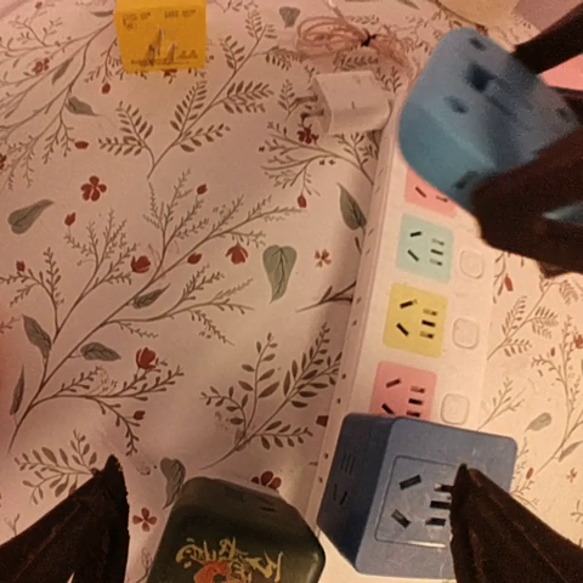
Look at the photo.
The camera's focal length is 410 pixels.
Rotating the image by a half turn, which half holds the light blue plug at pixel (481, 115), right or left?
Left
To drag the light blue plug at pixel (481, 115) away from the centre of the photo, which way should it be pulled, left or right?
Right
